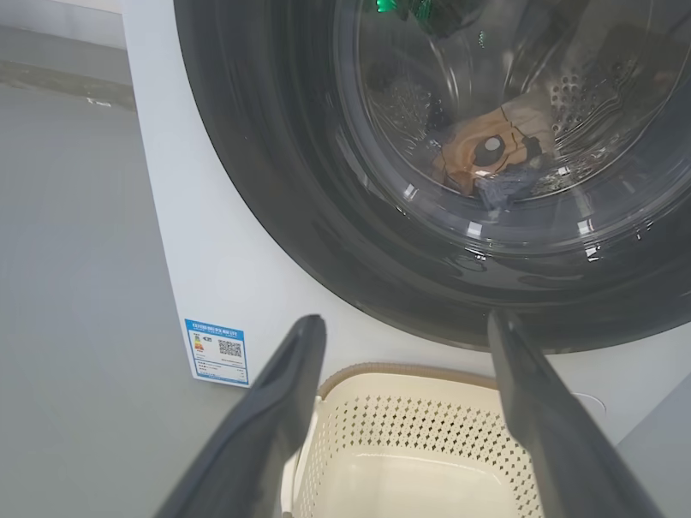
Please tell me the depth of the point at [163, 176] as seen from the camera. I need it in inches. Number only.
14.5

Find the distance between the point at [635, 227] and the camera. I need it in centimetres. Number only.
29.5

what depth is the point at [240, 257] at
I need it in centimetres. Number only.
40.4

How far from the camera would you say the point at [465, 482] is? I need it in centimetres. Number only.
48.4

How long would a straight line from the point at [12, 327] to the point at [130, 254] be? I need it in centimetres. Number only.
17.7

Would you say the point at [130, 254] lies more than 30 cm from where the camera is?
Yes

